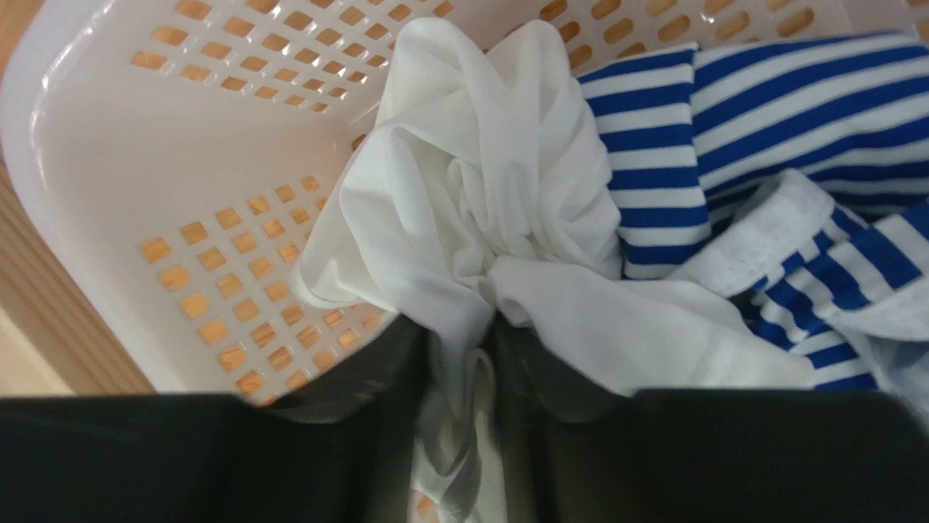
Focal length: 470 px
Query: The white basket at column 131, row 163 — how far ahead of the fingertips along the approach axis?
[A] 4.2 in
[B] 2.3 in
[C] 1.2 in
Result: C
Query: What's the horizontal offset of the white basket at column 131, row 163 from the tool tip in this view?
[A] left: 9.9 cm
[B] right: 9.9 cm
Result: A
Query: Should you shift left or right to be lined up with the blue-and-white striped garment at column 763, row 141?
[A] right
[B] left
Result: A
